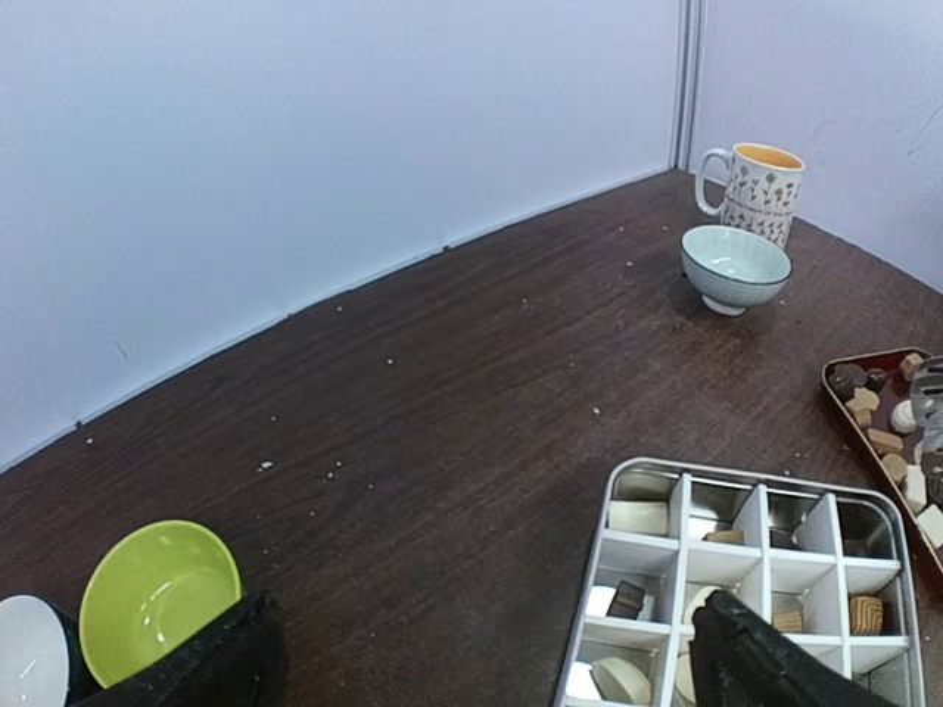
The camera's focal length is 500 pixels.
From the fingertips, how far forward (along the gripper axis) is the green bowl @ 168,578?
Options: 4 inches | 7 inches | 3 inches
4 inches
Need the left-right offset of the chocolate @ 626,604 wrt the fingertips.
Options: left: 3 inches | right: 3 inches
right: 3 inches
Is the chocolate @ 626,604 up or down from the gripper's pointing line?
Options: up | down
down
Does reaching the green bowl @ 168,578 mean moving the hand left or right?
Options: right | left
left
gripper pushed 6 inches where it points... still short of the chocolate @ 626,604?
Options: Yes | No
No
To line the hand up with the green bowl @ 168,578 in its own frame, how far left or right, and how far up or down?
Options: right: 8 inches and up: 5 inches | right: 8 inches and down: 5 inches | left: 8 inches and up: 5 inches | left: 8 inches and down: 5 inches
left: 8 inches and down: 5 inches
